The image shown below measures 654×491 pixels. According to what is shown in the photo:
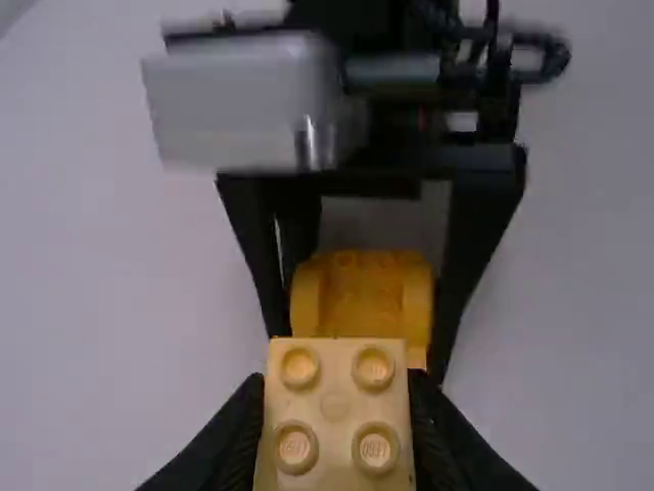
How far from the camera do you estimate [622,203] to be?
0.191 meters

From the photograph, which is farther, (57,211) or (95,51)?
(95,51)

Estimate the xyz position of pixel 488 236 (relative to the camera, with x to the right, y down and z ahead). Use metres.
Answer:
(0.048, -0.004, 0.124)

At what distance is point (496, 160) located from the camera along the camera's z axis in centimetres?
11.7

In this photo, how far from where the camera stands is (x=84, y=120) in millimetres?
288

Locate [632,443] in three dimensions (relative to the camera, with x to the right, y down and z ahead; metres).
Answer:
(0.106, 0.070, 0.142)

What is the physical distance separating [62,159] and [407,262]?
253mm

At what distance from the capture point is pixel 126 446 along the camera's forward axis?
0.166m

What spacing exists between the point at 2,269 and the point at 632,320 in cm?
32.0

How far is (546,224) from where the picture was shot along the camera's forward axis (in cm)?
19.1

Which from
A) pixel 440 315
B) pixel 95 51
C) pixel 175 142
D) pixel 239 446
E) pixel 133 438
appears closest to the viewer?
pixel 239 446

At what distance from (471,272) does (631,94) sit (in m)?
0.183

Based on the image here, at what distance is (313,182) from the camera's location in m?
0.176

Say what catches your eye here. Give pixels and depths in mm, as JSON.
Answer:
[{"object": "yellow block", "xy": [336, 450], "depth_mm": 81}]

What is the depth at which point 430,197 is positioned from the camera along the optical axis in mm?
208

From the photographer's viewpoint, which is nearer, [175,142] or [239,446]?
[239,446]

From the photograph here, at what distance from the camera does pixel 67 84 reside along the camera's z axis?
31.6 cm

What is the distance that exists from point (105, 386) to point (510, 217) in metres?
0.185
